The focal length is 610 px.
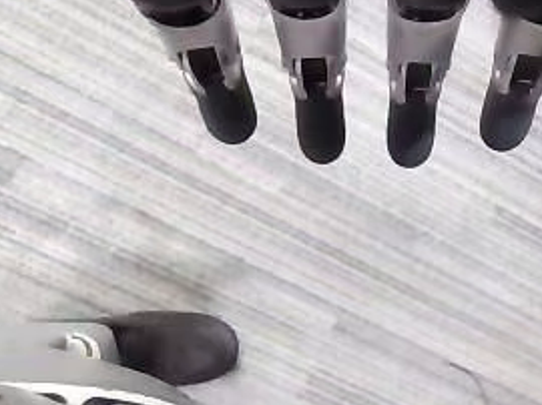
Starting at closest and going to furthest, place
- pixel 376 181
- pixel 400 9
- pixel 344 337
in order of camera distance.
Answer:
pixel 400 9, pixel 344 337, pixel 376 181

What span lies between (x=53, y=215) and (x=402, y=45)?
484mm

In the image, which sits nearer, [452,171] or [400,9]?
[400,9]

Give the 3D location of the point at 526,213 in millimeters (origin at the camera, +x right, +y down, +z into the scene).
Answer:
(277, 9, 633)

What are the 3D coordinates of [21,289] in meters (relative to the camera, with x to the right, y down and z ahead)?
(-0.208, 0.077, 0.563)

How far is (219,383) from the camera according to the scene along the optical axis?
55.7 centimetres

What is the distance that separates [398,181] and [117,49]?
28.9 cm

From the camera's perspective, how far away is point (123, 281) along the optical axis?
572 millimetres

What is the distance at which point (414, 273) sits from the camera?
0.602 metres

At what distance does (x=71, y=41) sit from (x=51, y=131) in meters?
0.087

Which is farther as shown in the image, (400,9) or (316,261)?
(316,261)

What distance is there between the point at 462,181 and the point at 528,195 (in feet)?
0.260

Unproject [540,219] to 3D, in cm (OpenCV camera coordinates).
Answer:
(29.4, 1.5, 63.3)

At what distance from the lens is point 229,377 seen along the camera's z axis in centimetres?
55.9

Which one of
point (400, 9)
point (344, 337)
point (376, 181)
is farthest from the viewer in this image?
point (376, 181)

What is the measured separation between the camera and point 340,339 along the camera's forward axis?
0.577 metres

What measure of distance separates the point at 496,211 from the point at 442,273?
9.5 centimetres

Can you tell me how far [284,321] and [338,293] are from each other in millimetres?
60

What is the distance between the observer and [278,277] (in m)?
0.587

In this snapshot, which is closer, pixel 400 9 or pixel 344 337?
pixel 400 9

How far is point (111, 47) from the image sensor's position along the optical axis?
62.6 cm

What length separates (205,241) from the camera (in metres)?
0.589

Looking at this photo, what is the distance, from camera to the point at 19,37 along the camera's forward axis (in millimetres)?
619
